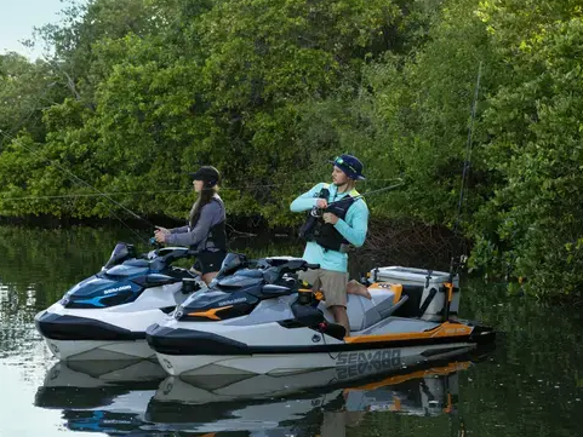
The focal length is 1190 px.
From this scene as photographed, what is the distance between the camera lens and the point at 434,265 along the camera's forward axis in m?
24.0

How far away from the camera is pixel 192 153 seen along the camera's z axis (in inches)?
1435

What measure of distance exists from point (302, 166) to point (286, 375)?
2359 centimetres

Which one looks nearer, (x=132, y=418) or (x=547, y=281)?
(x=132, y=418)

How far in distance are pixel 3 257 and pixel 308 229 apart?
15335mm

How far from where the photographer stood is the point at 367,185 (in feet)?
86.2

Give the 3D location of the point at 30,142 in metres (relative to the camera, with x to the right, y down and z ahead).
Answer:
(-9.66, -2.83, 43.99)

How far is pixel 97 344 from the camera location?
40.3 feet

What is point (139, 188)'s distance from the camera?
38.2 metres

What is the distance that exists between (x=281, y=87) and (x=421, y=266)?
39.4 feet

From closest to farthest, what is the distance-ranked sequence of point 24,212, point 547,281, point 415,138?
1. point 547,281
2. point 415,138
3. point 24,212

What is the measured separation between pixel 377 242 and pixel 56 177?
18.5 m

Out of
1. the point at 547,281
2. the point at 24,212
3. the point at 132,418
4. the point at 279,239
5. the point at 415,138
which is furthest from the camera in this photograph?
the point at 24,212

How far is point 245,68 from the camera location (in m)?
35.3

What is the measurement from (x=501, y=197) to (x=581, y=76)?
237cm

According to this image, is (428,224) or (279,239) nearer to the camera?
(428,224)

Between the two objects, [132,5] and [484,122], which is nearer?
[484,122]

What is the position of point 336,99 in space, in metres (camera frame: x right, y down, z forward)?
(1.25, -3.31, 33.12)

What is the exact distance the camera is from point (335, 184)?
11.9 metres

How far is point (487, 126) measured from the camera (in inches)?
814

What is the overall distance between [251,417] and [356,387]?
1.66 m

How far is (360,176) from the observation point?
38.5 feet

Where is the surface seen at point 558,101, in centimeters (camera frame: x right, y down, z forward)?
(377, -166, 1681)
